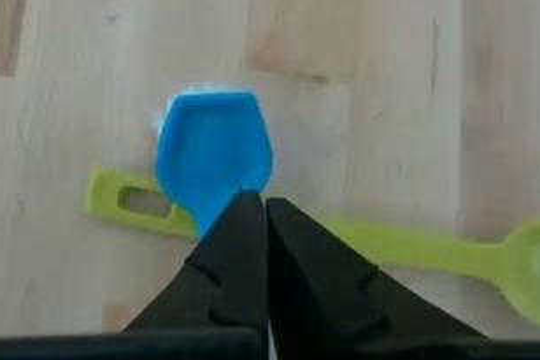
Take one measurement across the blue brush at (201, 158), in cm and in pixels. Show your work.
Actual size ≈ 4.1 cm
Endpoints: (162, 188), (260, 114)
Apparent size = √((260 − 162)² + (188 − 114)²) = 123 px
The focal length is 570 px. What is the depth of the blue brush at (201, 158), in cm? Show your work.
Depth = focal length × actual size / apparent size = 570 × 4.1 / 123 = 19.0 cm
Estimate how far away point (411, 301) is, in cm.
6.7
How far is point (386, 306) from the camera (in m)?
0.065
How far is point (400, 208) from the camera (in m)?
0.223
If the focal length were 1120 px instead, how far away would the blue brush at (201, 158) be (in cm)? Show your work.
Depth = focal length × actual size / apparent size = 1120 × 4.1 / 123 = 37.3 cm
